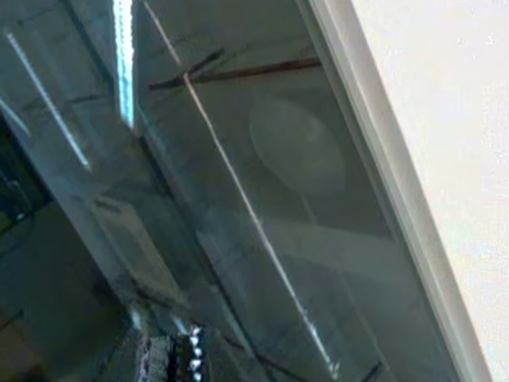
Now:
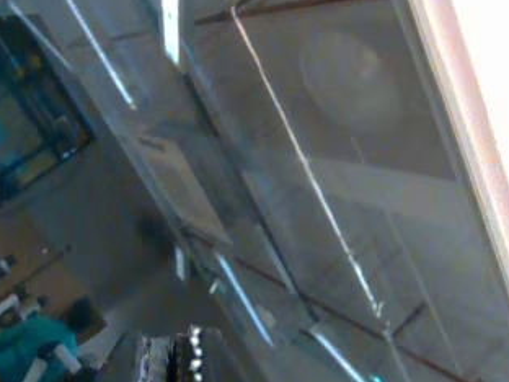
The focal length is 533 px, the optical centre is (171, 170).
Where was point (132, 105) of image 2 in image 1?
[88, 166]
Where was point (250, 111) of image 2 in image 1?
[204, 173]
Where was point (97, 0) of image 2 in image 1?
[53, 65]
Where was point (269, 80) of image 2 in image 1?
[222, 143]
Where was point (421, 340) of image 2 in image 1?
out of view
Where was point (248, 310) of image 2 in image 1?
hidden
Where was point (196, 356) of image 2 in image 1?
on the gripper
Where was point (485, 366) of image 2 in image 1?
out of view
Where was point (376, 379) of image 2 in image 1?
out of view
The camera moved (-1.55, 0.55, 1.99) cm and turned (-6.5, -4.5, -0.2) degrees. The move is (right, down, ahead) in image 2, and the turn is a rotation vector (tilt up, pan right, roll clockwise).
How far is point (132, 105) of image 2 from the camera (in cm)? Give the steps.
Same point in image 1: (88, 166)
Lens distortion: small
Without the rotation = (88, 166) rotated by (6.5, 4.5, 0.2) degrees = (130, 105)
Shift in x = 130 − 132 = -2 px, too small to triangulate
Estimated depth ≈ 372.3 cm
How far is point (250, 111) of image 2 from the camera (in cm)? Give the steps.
Same point in image 1: (204, 173)
Lens distortion: small
Without the rotation = (204, 173) rotated by (6.5, 4.5, 0.2) degrees = (247, 112)
Shift in x = 247 − 250 = -3 px, too small to triangulate
Estimated depth ≈ 311.7 cm
